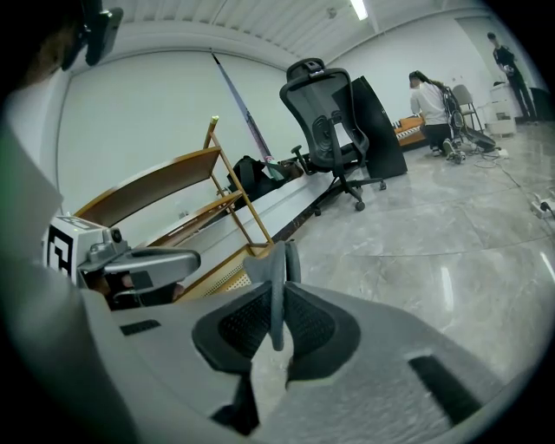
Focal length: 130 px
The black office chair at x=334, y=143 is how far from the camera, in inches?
30.9 inches
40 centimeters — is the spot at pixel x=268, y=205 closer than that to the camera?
no
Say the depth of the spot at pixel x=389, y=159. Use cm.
101.1 centimeters
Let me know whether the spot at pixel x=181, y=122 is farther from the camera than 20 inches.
yes
